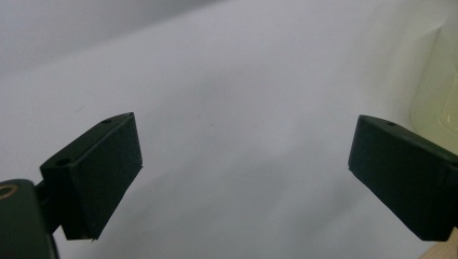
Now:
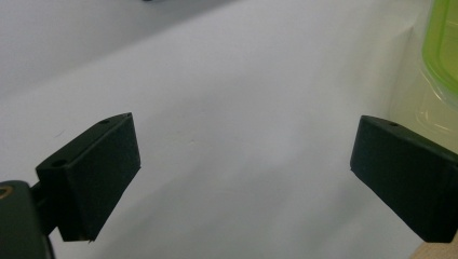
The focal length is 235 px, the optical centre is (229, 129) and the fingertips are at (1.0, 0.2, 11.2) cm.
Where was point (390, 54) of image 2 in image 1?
[415, 54]
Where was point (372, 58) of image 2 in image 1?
[396, 58]
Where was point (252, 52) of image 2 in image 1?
[273, 42]
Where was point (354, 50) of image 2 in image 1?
[378, 48]
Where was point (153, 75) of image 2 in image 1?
[172, 57]
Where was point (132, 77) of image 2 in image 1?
[150, 58]
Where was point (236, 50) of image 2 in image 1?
[257, 38]
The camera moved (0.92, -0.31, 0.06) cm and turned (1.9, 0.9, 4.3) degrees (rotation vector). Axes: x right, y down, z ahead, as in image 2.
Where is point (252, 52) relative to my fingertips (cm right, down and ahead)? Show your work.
In image 1: (273, 42)
Lens distortion: small, but the point shifts too little to triangulate reliably
Estimated depth ≈ 17.5 cm
Right of the camera = (x - centre x) * depth / focal length = (252 - 229) * 17.5 / 235 = 1.7 cm
Down from the camera = (y - centre y) * depth / focal length = (52 - 129) * 17.5 / 235 = -5.7 cm
Offset = (right, down, depth) - fingertips = (1.7, -5.7, 17.5) - (1.0, 0.2, 11.2) = (0.7, -5.9, 6.3) cm
Between the fingers? no
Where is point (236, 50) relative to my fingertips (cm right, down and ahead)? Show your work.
In image 1: (257, 38)
Lens distortion: small, but the point shifts too little to triangulate reliably
Estimated depth ≈ 17.5 cm
Right of the camera = (x - centre x) * depth / focal length = (236 - 229) * 17.5 / 235 = 0.5 cm
Down from the camera = (y - centre y) * depth / focal length = (50 - 129) * 17.5 / 235 = -5.9 cm
Offset = (right, down, depth) - fingertips = (0.5, -5.9, 17.5) - (1.0, 0.2, 11.2) = (-0.5, -6.1, 6.3) cm
Between the fingers? no
